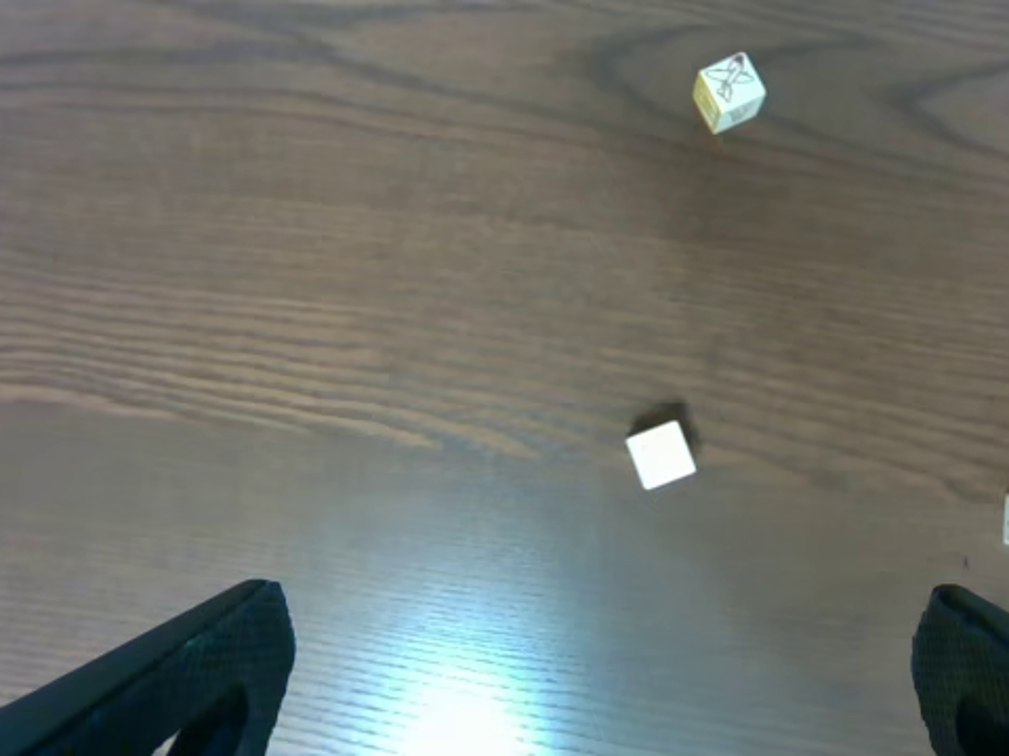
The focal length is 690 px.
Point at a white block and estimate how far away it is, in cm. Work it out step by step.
Location: (659, 448)
Endpoints: (634, 465), (688, 445)
Apparent span = √((688 - 634)² + (465 - 445)²) = 58 px
Physical span ≈ 3.1 cm
Depth = focal length × physical span / apparent span = 690 × 3.1 / 58 = 36.9 cm
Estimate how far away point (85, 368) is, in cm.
41.3
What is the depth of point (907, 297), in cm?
41.8
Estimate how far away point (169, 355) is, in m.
0.41
